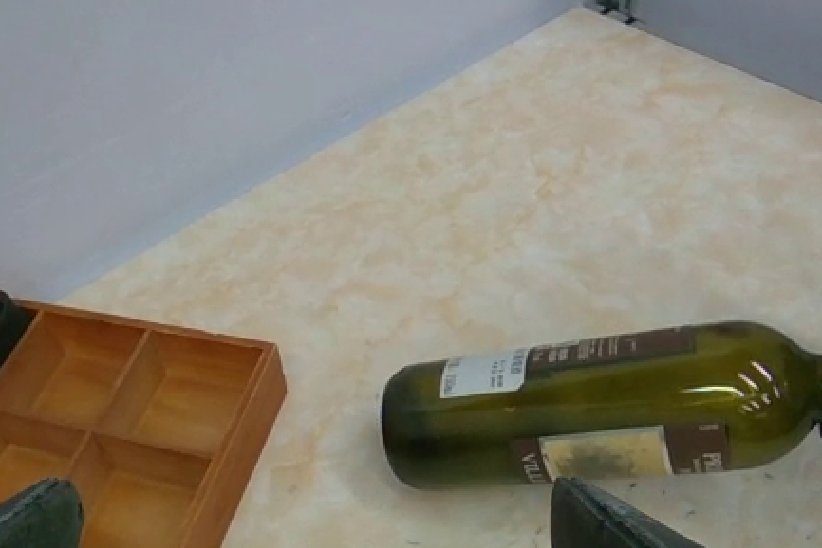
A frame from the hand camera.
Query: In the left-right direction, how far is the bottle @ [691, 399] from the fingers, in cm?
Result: 17.7 centimetres to the right, more or less.
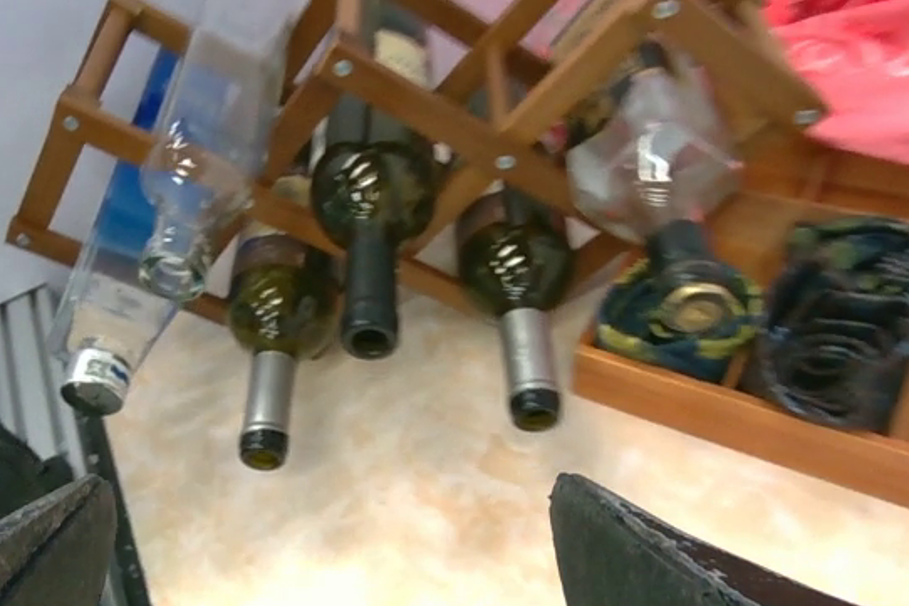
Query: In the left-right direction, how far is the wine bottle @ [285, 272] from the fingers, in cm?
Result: 3.7 centimetres to the left, more or less.
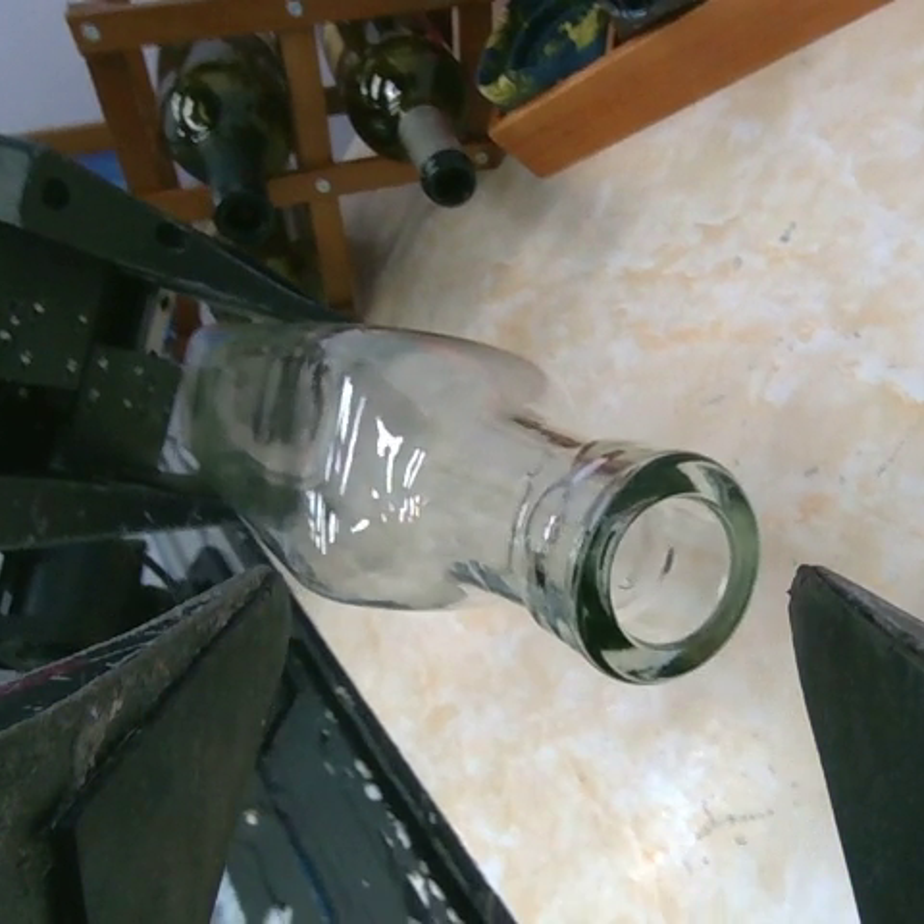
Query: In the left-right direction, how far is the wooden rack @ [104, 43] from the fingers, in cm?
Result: 23.6 centimetres to the left, more or less.
